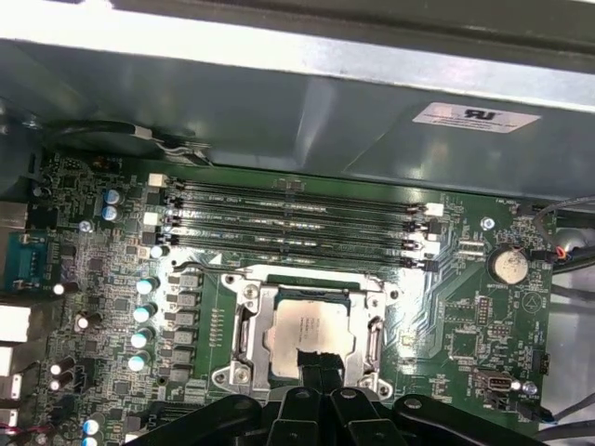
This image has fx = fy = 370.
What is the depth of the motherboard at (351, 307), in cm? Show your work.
Physical span ≈ 28.7 cm
Endpoints: (48, 298), (547, 314)
Span in pixels = sqrt((547 - 48)^2 + (314 - 298)^2) = 499 px
Distance from the camera = focal length * physical span / span in pixels = 370 * 28.7 / 499 = 21.3 cm
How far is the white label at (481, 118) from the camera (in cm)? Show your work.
Physical span ≈ 3.0 cm
Endpoints: (422, 111), (526, 124)
Span in pixels = sqrt((526 - 422)^2 + (124 - 111)^2) = 105 px
Distance from the camera = focal length * physical span / span in pixels = 370 * 3.0 / 105 = 10.6 cm
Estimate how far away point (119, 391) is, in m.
0.20
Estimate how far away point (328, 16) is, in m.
0.06
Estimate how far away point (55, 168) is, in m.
0.21
